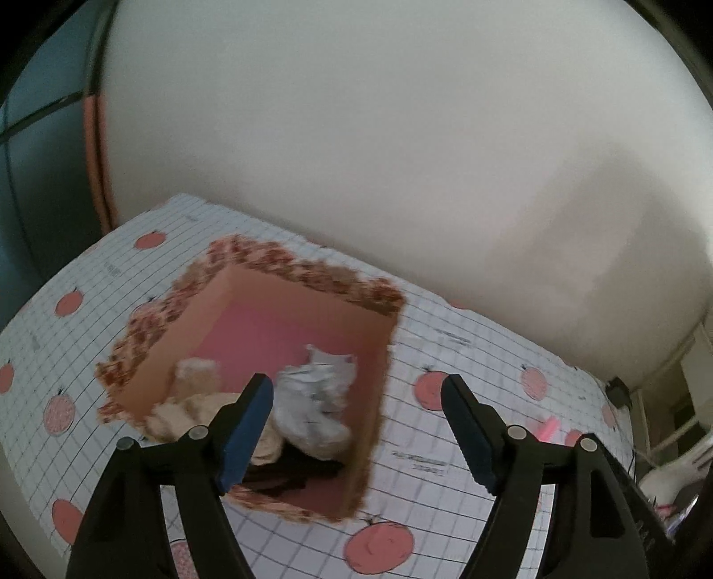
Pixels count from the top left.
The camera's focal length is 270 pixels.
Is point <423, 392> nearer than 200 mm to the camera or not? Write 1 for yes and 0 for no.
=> 0
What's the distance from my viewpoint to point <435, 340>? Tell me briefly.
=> Depth: 407 mm.
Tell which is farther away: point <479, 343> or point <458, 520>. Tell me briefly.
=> The more distant is point <479, 343>.
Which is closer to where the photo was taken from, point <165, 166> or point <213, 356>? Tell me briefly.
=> The closer one is point <213, 356>.
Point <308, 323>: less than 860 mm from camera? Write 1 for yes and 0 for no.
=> 1
